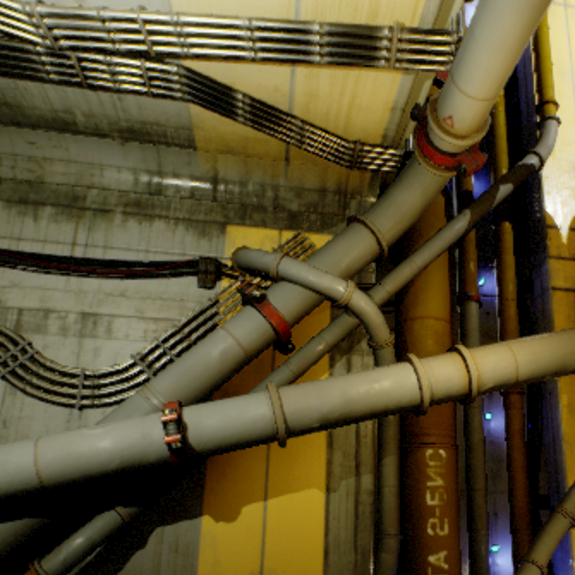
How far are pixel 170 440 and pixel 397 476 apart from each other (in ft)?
8.38

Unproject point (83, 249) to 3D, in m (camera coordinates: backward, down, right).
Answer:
(-6.94, -0.36, -2.28)

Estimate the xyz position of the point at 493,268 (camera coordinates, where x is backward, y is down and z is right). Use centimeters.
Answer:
(-763, -26, 297)

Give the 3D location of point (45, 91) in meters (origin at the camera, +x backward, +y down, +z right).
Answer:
(-6.46, -1.91, -2.38)

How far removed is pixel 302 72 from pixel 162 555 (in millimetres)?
5052

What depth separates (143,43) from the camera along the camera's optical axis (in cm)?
551

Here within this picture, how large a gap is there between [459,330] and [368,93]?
3213 millimetres

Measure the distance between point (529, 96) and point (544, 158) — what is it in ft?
5.10

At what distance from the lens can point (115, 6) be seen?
539 cm

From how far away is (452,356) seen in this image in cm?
541

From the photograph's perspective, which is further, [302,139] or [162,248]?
[162,248]

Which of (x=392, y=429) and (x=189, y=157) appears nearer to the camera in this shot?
(x=392, y=429)

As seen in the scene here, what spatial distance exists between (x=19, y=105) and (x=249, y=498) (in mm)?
4826

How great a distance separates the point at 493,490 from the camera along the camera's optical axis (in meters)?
6.38

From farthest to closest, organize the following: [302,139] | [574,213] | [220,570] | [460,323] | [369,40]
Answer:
1. [574,213]
2. [460,323]
3. [302,139]
4. [220,570]
5. [369,40]

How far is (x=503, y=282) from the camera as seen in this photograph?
7.12 metres

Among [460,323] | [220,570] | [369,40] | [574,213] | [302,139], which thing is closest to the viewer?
[369,40]

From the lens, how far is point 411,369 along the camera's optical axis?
5282mm

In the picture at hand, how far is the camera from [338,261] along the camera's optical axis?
6.23 metres

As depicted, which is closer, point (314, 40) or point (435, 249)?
point (314, 40)

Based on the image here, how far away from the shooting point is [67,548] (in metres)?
5.01

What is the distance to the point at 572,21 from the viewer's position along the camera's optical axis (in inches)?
352

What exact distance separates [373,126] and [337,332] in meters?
2.31
